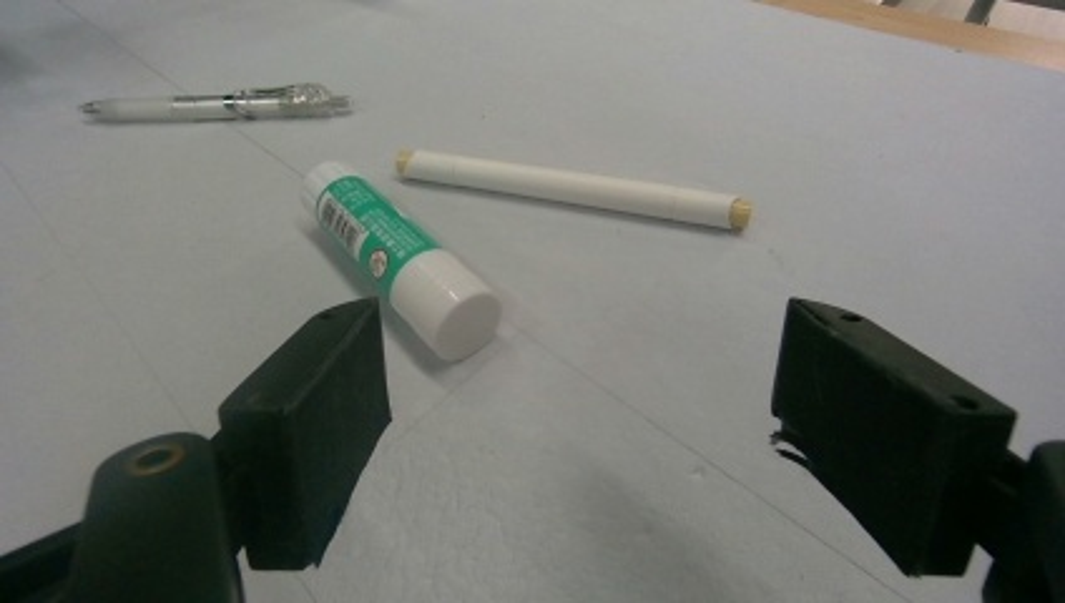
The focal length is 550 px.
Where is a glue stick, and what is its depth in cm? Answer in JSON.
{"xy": [445, 302], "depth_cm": 15.9}
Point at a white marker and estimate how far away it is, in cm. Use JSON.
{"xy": [704, 207], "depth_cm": 20.4}
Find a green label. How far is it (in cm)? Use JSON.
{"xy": [383, 239], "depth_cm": 17.7}
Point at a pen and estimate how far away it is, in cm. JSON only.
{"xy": [300, 99], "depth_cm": 28.2}
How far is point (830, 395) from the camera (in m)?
0.08
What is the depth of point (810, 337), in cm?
8.6
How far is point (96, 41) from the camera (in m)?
0.37
